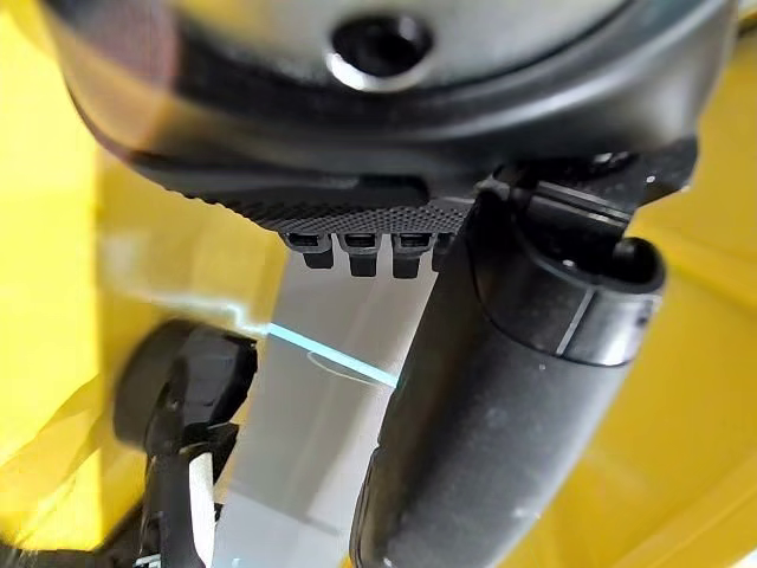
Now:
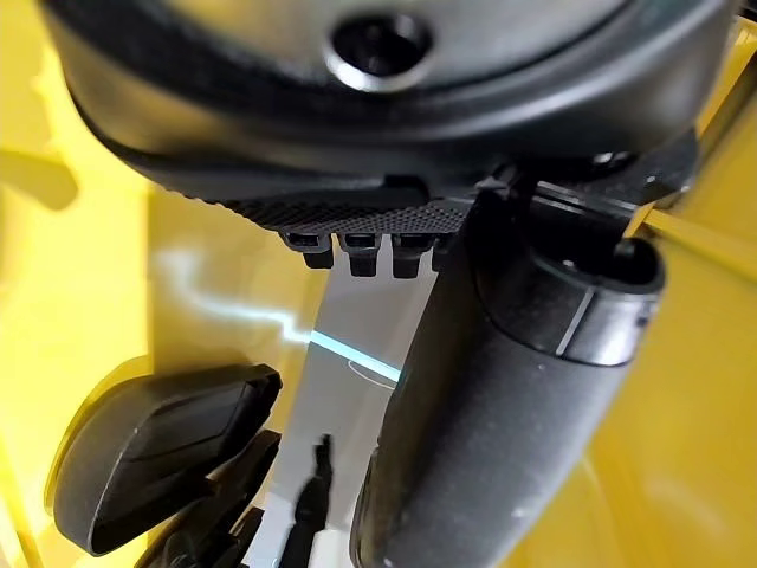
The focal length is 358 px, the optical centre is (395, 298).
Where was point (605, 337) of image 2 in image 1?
on the gripper
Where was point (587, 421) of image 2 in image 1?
on the gripper
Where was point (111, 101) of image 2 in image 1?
on the gripper
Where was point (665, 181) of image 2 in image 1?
on the gripper
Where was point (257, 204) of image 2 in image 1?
on the gripper
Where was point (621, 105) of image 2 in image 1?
on the gripper
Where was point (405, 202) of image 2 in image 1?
on the gripper
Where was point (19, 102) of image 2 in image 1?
out of view
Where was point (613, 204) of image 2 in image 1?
on the gripper
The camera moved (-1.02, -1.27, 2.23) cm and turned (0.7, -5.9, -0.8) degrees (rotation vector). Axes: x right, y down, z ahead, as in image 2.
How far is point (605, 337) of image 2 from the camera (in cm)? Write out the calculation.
In image 1: it moves with the camera, so can't triangulate
Depth ≈ 5.0 cm
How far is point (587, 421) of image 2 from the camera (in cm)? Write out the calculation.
In image 1: it moves with the camera, so can't triangulate
Depth ≈ 5.6 cm
